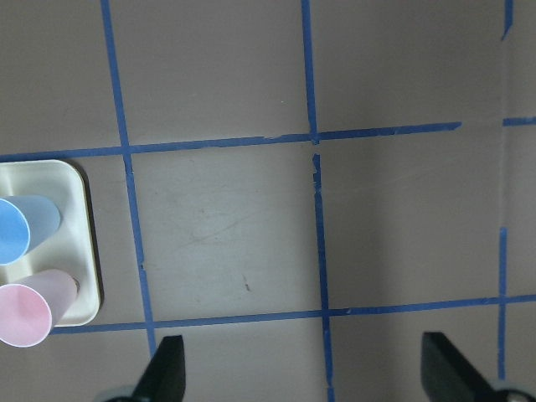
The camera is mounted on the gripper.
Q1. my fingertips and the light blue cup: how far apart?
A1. about 39.1 centimeters

